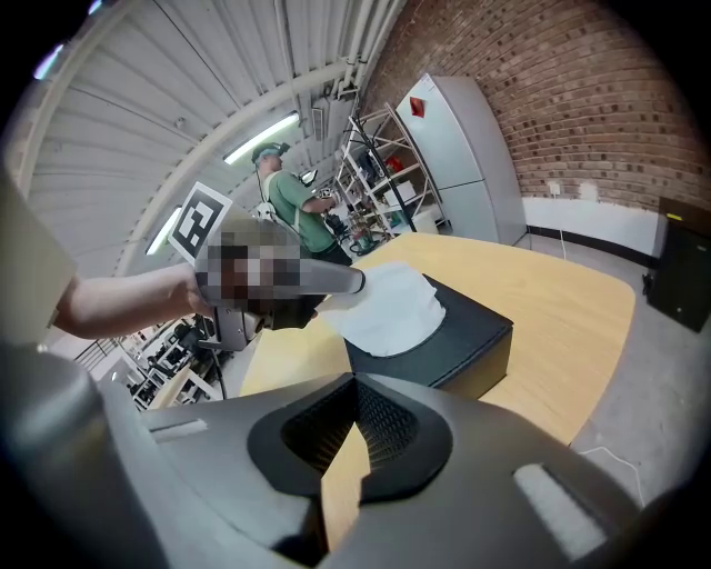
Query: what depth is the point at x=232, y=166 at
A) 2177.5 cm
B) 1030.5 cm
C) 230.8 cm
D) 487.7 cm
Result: C
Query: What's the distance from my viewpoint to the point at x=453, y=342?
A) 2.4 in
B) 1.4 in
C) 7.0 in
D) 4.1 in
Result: D
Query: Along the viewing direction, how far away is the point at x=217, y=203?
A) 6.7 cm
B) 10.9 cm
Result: B
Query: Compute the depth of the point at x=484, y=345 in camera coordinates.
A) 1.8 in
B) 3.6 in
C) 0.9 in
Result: B
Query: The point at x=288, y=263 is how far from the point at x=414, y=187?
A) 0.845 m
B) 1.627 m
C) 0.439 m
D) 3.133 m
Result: D
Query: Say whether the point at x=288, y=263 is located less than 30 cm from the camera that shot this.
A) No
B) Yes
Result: B
